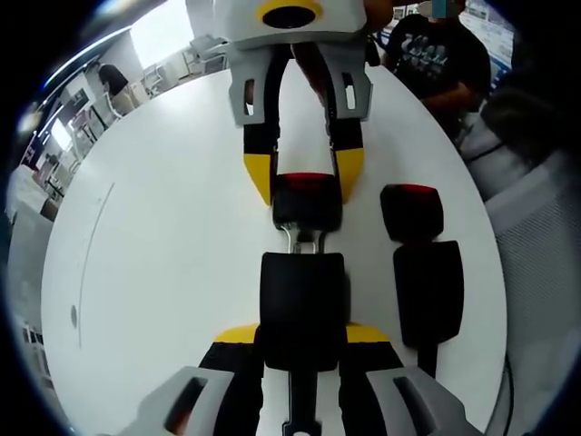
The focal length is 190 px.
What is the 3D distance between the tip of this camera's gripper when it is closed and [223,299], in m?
0.066

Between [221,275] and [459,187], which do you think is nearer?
[221,275]

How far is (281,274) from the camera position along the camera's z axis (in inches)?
4.34

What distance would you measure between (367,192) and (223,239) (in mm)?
136

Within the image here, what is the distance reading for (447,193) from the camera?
0.542 feet

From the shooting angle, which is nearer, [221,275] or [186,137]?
[221,275]

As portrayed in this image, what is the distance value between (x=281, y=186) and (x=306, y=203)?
0.024 metres

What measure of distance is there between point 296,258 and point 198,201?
0.128 metres

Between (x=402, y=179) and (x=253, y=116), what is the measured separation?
15.3 centimetres

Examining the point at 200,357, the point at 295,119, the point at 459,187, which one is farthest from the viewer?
the point at 295,119

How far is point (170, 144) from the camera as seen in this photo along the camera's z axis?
230 mm

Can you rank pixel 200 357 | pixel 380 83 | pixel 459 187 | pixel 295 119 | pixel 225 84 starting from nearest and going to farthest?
pixel 200 357
pixel 459 187
pixel 295 119
pixel 380 83
pixel 225 84

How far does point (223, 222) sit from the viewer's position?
163 mm

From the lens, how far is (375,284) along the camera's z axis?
0.439 feet

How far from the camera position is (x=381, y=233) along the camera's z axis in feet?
0.493

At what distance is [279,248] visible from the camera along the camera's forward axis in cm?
15.0

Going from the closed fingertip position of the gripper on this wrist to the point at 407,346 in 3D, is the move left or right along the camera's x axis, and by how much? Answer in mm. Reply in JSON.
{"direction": "right", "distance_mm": 77}

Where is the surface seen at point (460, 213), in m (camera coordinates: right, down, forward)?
(0.176, -0.022, 0.154)

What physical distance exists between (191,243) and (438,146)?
1.069 feet

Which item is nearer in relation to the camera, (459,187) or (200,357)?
(200,357)

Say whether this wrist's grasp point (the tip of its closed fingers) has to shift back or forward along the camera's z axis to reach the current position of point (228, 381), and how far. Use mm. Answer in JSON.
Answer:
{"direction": "back", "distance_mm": 67}

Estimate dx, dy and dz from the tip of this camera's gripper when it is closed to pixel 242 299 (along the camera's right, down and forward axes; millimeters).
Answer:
(-46, -9, 20)

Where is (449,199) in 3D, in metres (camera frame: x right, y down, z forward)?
(0.165, -0.037, 0.162)

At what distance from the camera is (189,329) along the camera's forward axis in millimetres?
125

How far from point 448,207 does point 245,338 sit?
8.41 inches

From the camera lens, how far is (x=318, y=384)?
106 millimetres

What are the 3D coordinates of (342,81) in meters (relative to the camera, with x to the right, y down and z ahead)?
(0.029, -0.103, 0.098)
